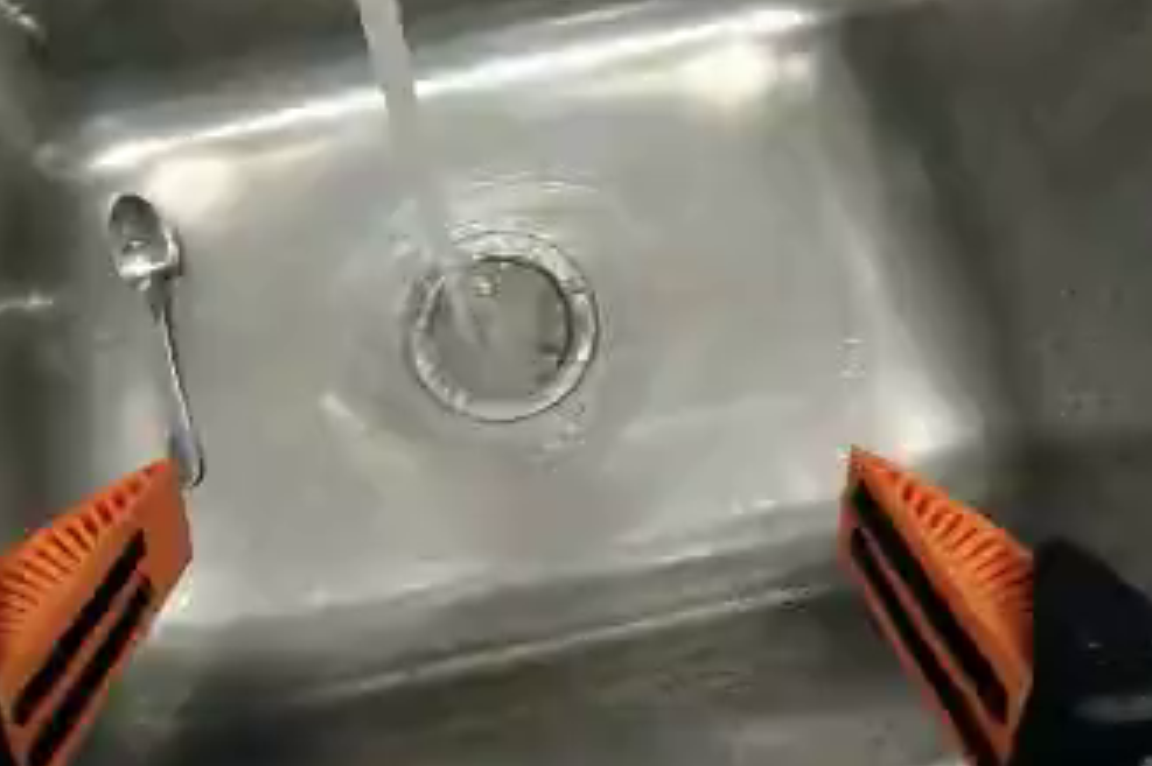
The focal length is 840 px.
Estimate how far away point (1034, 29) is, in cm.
37.4
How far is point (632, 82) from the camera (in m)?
0.510
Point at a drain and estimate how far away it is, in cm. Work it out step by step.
Position in the image: (509, 355)
Edges: (435, 396), (568, 262)
Size in the image = √((568 - 435)² + (396 - 262)²) = 189 px
Real size ≈ 11.2 cm
Distance from the camera = focal length × real size / size in the image = 840 × 11.2 / 189 = 49.8 cm
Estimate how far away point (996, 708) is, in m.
0.123
